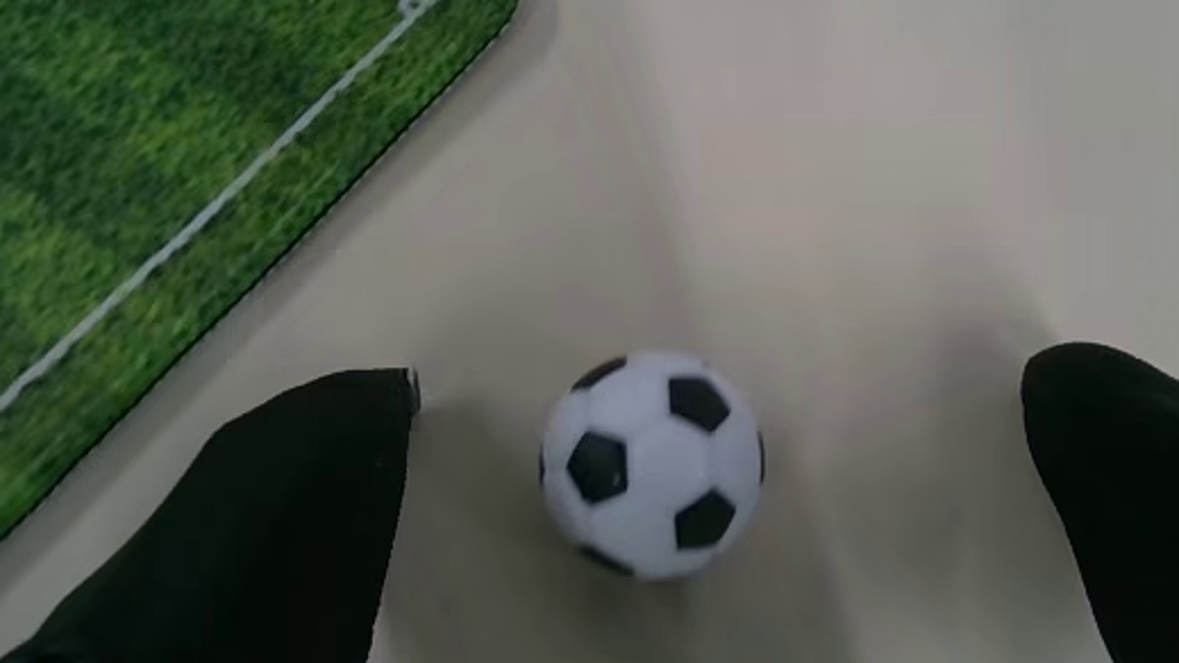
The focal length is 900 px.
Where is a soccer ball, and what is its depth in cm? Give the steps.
Pixel: (648, 466)
Endpoints: (561, 396), (743, 532)
Apparent size = sqrt((743 - 561)**2 + (532 - 396)**2) = 227 px
Physical size ~ 2.4 cm
Depth = focal length * physical size / apparent size = 900 * 2.4 / 227 = 9.5 cm
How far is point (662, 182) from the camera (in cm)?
12.0
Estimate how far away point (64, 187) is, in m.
0.108
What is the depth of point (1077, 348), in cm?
9.1
